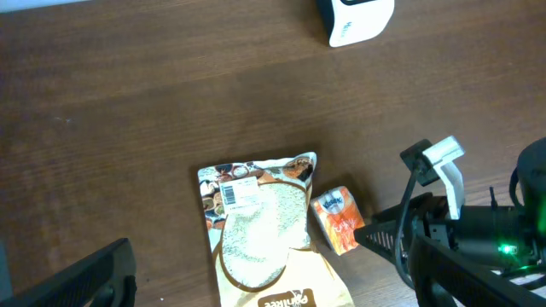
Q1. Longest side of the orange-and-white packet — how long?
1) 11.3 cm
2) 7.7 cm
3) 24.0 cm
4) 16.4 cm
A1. 2

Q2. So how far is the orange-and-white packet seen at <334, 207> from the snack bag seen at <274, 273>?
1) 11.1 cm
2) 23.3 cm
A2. 1

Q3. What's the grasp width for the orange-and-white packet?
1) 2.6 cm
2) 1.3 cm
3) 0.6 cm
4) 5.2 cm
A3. 4

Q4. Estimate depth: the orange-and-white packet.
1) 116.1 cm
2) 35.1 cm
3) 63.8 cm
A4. 2

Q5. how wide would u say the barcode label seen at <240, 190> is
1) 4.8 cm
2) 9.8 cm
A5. 1

